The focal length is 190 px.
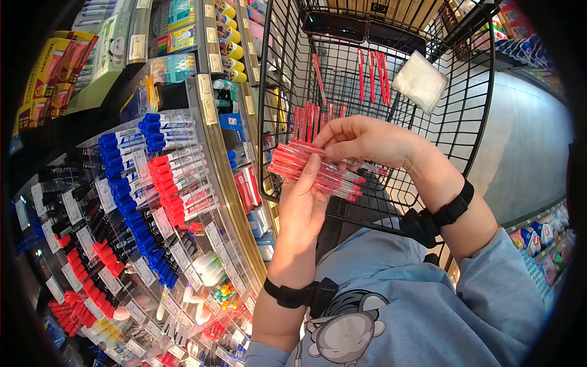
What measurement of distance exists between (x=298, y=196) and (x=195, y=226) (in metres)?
0.269

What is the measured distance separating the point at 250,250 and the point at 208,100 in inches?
16.96

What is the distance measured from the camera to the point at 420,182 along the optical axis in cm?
20.1

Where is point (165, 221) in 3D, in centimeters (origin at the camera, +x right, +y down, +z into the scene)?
(-27.9, 7.5, 33.0)

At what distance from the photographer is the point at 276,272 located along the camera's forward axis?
0.827 ft

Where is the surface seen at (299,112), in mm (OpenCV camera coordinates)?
(11, -184, 445)

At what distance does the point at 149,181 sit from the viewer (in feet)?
1.016

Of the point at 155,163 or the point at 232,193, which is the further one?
the point at 232,193

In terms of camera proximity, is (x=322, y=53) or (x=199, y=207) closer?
(x=199, y=207)

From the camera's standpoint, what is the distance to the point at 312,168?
0.250 m

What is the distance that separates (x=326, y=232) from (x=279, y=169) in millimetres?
537

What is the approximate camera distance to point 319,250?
74.3 cm

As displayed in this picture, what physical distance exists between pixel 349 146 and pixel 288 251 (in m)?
0.159

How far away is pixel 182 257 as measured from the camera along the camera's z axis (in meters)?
0.358

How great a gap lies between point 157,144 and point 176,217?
0.159 m

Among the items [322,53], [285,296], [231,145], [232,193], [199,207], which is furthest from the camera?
[322,53]

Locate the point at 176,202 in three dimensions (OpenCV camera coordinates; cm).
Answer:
(-24.1, 3.3, 32.6)

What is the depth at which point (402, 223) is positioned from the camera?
0.750 ft

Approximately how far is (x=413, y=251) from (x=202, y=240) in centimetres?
50.0

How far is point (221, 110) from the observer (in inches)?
22.98

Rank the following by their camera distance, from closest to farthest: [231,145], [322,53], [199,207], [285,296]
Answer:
[285,296]
[199,207]
[231,145]
[322,53]

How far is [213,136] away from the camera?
16.96 inches

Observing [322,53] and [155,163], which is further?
[322,53]
